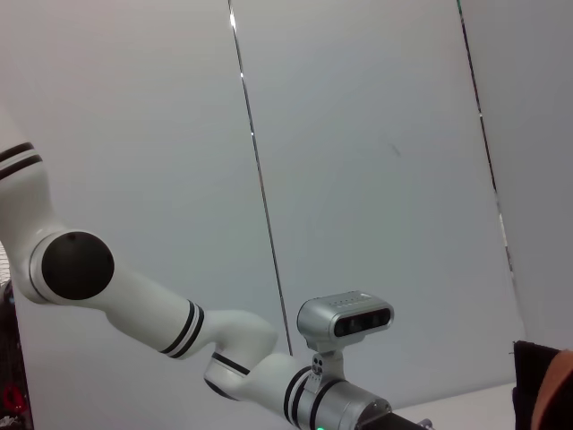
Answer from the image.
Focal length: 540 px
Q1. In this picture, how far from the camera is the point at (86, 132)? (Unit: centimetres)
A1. Somewhere near 86.0 centimetres.

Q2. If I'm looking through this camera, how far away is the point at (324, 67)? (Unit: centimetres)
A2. It's about 91.8 centimetres away.

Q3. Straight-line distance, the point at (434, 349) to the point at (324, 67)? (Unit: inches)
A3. approx 20.3 inches

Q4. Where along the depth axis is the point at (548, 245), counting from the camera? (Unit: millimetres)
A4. About 873 millimetres from the camera.

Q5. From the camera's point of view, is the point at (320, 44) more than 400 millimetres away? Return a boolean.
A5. True

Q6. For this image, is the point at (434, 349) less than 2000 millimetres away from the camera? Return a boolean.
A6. True

